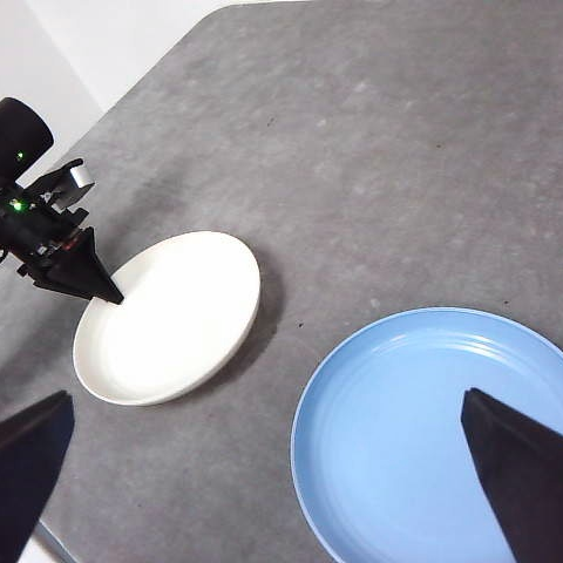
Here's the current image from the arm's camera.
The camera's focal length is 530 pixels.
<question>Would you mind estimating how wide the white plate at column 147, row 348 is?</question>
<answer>19.2 centimeters</answer>
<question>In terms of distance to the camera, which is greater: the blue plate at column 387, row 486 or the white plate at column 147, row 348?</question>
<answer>The white plate</answer>
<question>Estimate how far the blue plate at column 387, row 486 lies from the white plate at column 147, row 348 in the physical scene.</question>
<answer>25.6 centimeters</answer>
